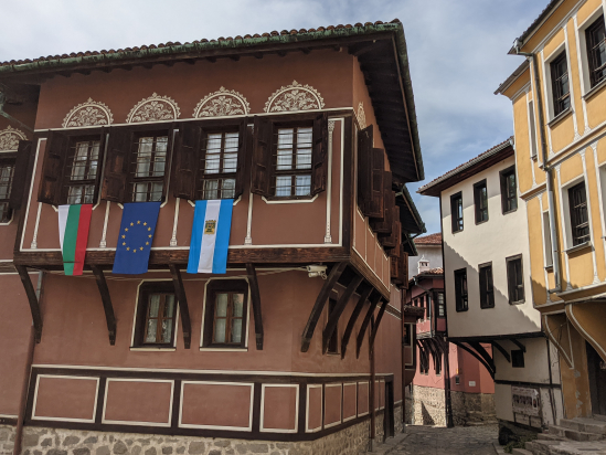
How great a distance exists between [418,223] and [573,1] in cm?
1043

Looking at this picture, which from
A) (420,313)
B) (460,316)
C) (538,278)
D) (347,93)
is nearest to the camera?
(347,93)

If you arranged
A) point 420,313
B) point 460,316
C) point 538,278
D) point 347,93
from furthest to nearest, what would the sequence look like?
1. point 420,313
2. point 460,316
3. point 538,278
4. point 347,93

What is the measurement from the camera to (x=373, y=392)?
14.5 meters

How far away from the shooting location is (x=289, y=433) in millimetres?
9497

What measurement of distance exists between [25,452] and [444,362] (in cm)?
2037

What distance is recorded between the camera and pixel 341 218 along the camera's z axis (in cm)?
944

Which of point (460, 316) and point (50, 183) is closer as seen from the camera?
point (50, 183)

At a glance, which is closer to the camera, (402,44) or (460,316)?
(402,44)

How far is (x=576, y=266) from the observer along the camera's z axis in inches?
409

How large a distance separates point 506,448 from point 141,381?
32.8ft

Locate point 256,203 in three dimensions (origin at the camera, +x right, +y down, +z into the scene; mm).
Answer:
(-832, -430, 9798)

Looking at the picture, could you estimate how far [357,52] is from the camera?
10372 millimetres

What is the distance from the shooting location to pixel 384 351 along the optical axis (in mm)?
17583

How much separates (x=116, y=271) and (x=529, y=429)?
38.2 feet

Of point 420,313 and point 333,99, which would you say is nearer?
point 333,99

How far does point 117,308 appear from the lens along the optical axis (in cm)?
1092

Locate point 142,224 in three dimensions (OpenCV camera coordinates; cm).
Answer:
(-296, -5, 1016)

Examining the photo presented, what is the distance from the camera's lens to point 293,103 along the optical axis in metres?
10.3

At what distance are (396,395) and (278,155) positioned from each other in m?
13.1

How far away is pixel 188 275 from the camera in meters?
10.7

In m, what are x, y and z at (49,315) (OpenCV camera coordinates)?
(-5.20, 1.80, 11.32)

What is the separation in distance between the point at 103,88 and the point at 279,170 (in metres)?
4.37
